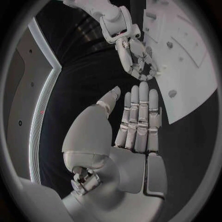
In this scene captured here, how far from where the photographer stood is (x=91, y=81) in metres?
0.910

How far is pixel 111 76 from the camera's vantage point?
90.6cm

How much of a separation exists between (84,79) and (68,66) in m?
0.952

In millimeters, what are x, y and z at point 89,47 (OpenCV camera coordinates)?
(-551, -1249, 1214)

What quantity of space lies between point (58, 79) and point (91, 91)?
3.780 feet

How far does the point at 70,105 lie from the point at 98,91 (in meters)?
0.444

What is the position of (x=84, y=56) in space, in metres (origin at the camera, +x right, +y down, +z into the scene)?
(-0.722, -1.117, 1.326)

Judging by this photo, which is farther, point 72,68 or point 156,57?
point 72,68

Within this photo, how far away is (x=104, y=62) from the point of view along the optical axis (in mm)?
1088

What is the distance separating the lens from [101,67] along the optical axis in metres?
1.026

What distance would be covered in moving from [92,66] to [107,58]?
35.9 centimetres

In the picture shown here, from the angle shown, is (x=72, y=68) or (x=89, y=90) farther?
(x=72, y=68)

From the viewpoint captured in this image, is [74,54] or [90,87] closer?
[90,87]

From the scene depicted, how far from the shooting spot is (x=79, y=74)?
104.0cm

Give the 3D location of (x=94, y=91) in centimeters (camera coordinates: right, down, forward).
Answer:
(-23.3, -20.6, 82.8)

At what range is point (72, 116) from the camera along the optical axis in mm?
717

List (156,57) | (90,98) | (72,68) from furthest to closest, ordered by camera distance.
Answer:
(72,68), (90,98), (156,57)

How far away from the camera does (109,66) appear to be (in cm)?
101.9

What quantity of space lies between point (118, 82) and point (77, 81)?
0.715 metres

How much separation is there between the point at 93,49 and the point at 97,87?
1.085 meters

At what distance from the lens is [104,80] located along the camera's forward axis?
890 millimetres

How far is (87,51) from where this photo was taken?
1.278 metres

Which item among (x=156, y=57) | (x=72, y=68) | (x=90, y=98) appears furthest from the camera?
(x=72, y=68)
